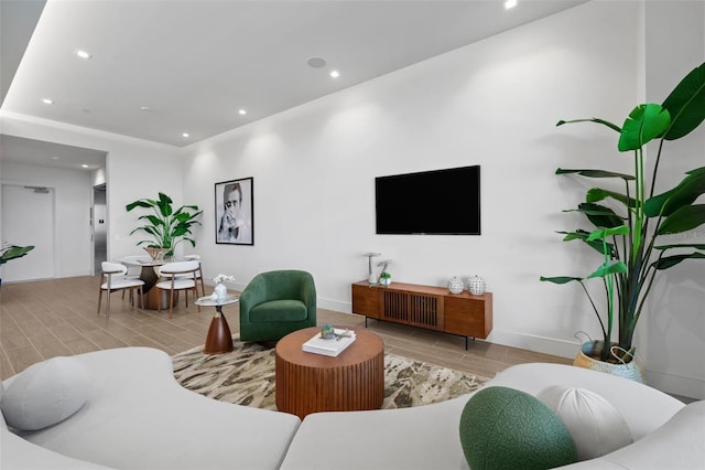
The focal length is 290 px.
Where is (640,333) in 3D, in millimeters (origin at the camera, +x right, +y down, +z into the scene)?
(2353, 805, 2395)

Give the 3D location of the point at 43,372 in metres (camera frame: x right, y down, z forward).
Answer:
(-1.21, 0.54, 1.15)

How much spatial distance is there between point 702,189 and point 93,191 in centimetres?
1123

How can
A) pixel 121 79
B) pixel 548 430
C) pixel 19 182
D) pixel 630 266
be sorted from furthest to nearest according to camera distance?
pixel 19 182
pixel 121 79
pixel 630 266
pixel 548 430

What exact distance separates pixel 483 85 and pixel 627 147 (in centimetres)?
170

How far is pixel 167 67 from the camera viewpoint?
3.75 metres

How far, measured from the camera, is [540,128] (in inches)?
115

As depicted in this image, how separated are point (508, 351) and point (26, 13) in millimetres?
5454

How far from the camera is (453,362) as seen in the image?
279 cm

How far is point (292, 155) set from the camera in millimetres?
4980

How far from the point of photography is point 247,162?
5.73 meters

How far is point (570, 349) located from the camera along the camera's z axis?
110 inches

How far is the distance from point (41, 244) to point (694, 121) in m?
11.4

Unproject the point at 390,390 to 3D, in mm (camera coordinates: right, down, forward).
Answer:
(297, 1210, 2291)

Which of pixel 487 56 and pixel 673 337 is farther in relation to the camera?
pixel 487 56

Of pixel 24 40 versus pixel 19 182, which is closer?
pixel 24 40

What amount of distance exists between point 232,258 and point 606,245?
5.86 m

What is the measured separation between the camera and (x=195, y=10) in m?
2.76

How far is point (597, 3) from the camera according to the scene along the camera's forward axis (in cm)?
264

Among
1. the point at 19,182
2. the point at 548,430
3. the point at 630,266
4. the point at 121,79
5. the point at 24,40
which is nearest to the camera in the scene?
the point at 548,430

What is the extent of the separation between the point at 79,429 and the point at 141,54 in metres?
3.98

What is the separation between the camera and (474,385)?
2342 mm

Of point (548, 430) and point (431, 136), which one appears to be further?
point (431, 136)
